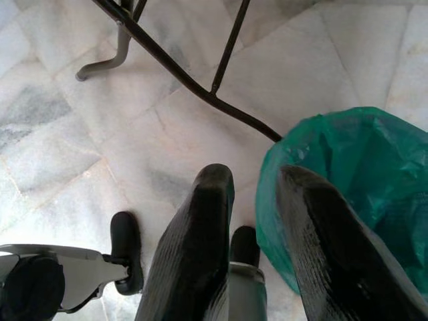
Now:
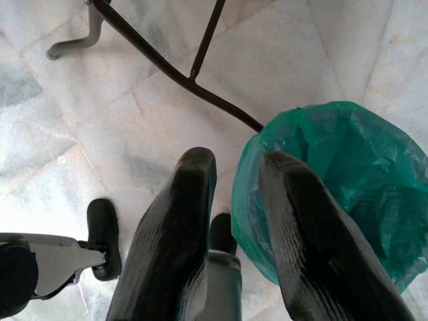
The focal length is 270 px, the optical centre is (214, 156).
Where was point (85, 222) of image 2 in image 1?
[109, 235]
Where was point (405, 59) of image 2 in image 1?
[425, 68]
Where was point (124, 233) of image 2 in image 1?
[146, 246]
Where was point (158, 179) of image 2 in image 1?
[180, 192]
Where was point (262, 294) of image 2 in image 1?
[287, 312]
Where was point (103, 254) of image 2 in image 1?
[125, 268]
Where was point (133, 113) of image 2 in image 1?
[155, 128]
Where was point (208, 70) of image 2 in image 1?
[227, 86]
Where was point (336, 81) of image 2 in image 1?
[354, 93]
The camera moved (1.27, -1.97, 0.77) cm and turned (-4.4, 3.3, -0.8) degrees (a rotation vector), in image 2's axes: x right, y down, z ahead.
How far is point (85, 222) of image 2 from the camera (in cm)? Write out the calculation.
In image 1: (109, 235)
Lens distortion: small
Without the rotation = (109, 235) rotated by (4.4, -3.3, 0.8) degrees = (92, 213)
Parallax in y = 213 - 222 = -9 px, too small to triangulate
Depth by eye ~ 66.4 cm
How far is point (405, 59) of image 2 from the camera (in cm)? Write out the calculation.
In image 1: (425, 68)
Lens distortion: small
Without the rotation = (425, 68) rotated by (4.4, -3.3, 0.8) degrees = (408, 52)
Parallax in y = 52 - 59 = -7 px, too small to triangulate
Depth by eye ~ 69.1 cm
